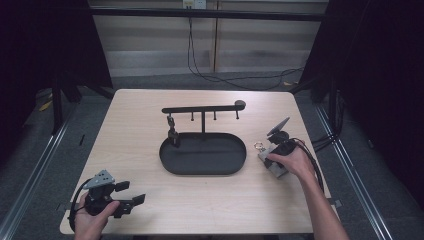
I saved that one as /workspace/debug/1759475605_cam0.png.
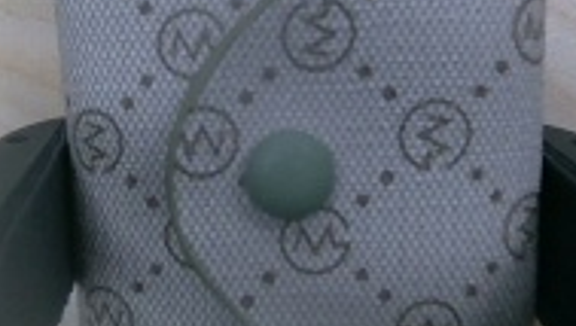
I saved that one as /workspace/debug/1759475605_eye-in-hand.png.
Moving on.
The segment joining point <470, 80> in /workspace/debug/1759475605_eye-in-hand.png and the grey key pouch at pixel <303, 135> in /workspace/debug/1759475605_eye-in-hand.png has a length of two centimetres.
